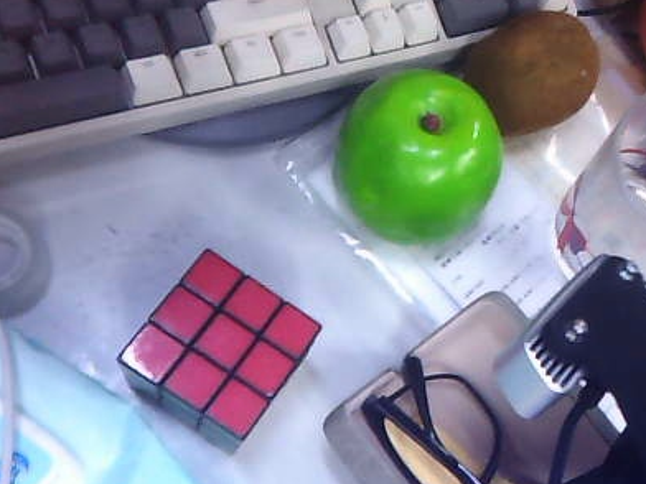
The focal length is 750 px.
> Sweeping a sheet leftward across the whole view, which ends up covered last: the green apple or the kiwi?
The green apple.
> From the camera's view, which side of the kiwi faces away from the green apple, right or left, so a sideways reach there won't hit the green apple?
Right.
> Tearing strips off a print of this image starting at its bottom, which of the green apple or the kiwi is torn away first?
The green apple.
> A scan reads the image's pixels row by row starting from the top. Which does it reach first, the kiwi or the green apple?
The kiwi.
> Which way should the wrist camera pan, left or right, to bring the keyboard at (20, 40) to the middle of the image?
Left.
